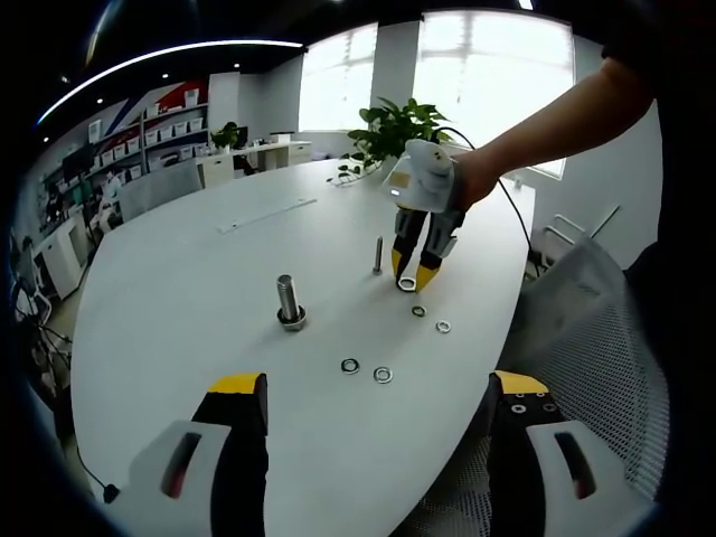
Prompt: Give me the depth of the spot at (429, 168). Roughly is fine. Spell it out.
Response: twenty centimetres

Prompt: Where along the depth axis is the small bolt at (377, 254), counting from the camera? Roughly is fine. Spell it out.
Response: thirty-five centimetres

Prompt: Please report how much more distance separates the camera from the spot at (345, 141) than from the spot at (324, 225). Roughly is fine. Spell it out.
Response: two hundred sixty-seven centimetres

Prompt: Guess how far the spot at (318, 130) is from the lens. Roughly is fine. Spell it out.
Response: three hundred thirty-four centimetres

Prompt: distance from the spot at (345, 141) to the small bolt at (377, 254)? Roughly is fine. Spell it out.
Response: three hundred forty-eight centimetres

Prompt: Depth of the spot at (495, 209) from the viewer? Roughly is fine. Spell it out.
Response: seventy-six centimetres

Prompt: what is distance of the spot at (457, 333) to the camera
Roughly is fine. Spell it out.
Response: twenty-eight centimetres

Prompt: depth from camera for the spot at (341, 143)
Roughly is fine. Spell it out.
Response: three hundred twenty-three centimetres

